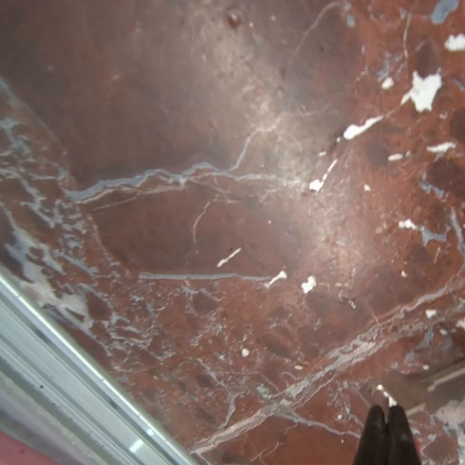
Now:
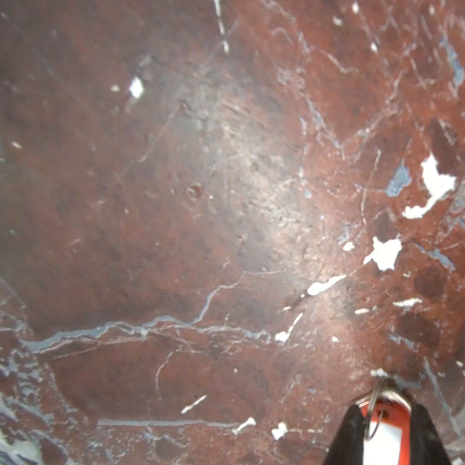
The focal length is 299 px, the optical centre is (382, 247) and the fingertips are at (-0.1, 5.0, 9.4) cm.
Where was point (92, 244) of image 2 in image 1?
[130, 82]
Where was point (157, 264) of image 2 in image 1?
[195, 104]
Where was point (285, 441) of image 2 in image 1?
[314, 295]
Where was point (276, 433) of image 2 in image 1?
[305, 287]
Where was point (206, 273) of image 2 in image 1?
[244, 114]
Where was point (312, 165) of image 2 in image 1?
out of view
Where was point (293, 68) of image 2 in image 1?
out of view
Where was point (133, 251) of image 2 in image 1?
[172, 89]
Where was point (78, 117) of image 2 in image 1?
out of view
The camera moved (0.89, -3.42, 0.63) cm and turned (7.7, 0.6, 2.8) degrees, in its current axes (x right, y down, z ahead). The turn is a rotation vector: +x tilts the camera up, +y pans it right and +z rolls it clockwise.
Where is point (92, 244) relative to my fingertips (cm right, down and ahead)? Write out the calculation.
Same point in image 1: (130, 82)
Lens distortion: small, but non-square pixels can throw off triangulation
Depth: about 10.2 cm
Right of the camera = (x - centre x) * depth / focal length = (92 - 382) * 10.2 / 299 = -9.9 cm
Down from the camera = (y - centre y) * depth / focal length = (244 - 247) * 10.2 / 299 = -0.1 cm
From the fingertips = (right, down, depth) - fingertips = (-9.9, -0.1, 10.2) - (-0.1, 5.0, 9.4) = (-9.8, -5.1, 0.8) cm
Would closing now pinch that exact spot? no
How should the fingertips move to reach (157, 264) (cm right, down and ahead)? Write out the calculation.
Same point in image 1: (195, 104)
Lens distortion: small, but non-square pixels can throw off triangulation
Depth: about 10.1 cm
Right of the camera = (x - centre x) * depth / focal length = (157 - 382) * 10.1 / 299 = -7.6 cm
Down from the camera = (y - centre y) * depth / focal length = (264 - 247) * 10.1 / 299 = 0.6 cm
From the fingertips = (right, down, depth) - fingertips = (-7.6, 0.6, 10.1) - (-0.1, 5.0, 9.4) = (-7.5, -4.4, 0.7) cm
Would closing now pinch that exact spot? no
